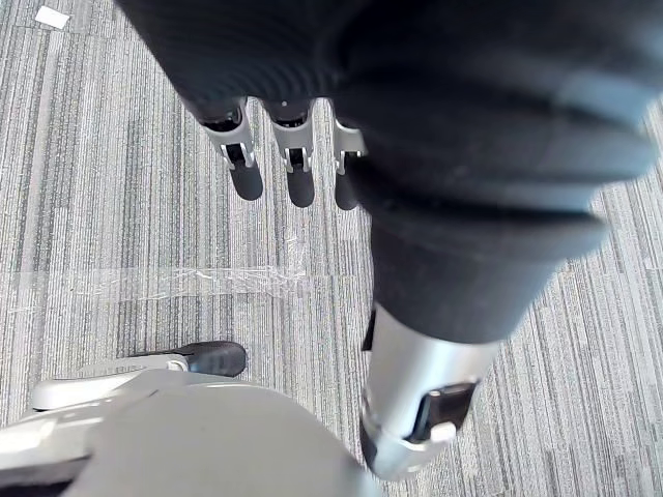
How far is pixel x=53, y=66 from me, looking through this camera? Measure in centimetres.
Seen from the camera, pixel x=53, y=66 lies at a depth of 54.7 centimetres.
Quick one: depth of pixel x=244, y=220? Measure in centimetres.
In camera coordinates, pixel x=244, y=220 has a depth of 59.7 centimetres.
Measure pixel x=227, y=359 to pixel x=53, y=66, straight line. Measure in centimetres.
A straight line from pixel x=227, y=359 to pixel x=53, y=66 would be 59.2 centimetres long.
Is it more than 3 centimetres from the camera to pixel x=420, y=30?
Yes
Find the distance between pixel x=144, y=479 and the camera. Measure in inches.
From the viewpoint of this photo, pixel x=144, y=479 is 3.8 inches away.
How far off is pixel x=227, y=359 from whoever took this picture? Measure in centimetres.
The range from the camera to pixel x=227, y=359 is 51.2 centimetres.
